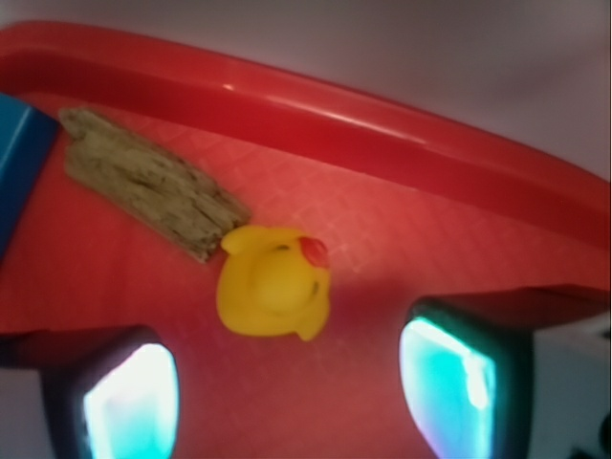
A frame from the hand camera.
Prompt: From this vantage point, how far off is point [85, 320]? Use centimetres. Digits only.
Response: 10.8

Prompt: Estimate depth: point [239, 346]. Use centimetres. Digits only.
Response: 10.9

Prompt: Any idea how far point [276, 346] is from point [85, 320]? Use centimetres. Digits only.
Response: 6.9

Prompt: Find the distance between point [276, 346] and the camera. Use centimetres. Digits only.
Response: 11.0

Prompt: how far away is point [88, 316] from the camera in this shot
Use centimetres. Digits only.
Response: 10.8

